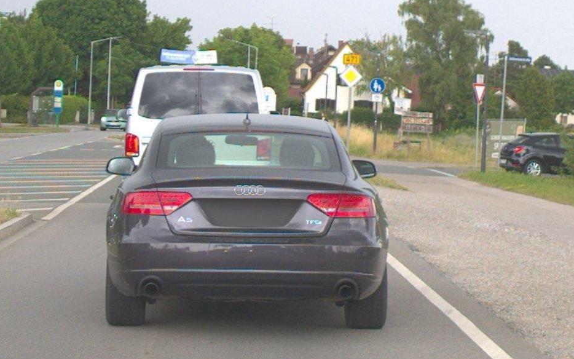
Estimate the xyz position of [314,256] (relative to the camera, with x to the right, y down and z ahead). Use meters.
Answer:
(0.16, 0.45, 12.58)

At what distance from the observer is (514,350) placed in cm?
1298

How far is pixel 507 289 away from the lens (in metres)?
18.6

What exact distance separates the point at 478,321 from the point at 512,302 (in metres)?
2.58

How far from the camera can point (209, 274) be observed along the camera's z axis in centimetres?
1259

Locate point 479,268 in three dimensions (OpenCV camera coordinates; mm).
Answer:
(1888, 867, 20849)

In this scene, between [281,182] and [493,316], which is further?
[493,316]

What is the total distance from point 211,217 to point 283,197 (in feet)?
1.48

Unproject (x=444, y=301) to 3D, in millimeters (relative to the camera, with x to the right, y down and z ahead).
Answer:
(1201, 922, 16181)

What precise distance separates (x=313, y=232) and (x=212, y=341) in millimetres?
1037

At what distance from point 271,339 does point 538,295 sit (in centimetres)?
520

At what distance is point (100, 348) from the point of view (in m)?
12.6

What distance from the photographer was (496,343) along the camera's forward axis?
13.4m

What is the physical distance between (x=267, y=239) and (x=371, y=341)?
990 mm

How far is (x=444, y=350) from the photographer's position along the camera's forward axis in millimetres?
12958

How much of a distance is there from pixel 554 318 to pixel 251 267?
415 centimetres

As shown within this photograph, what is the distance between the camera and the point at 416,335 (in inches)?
543

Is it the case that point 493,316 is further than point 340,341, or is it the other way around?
point 493,316

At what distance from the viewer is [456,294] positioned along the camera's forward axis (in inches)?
662

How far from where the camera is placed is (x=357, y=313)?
529 inches
